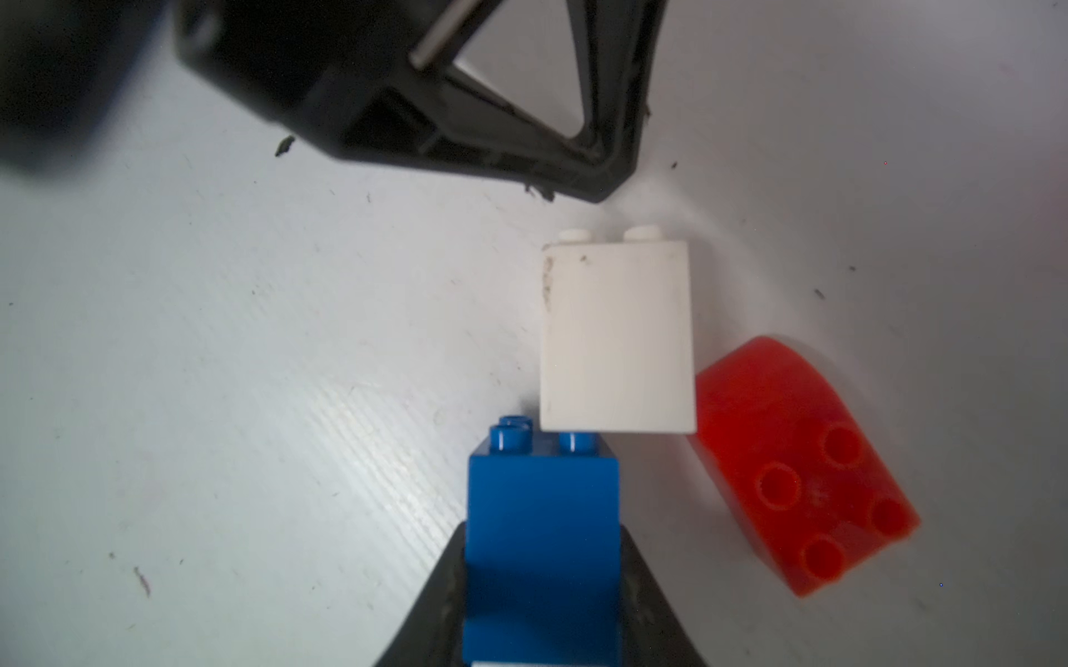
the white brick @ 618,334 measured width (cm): 3.4
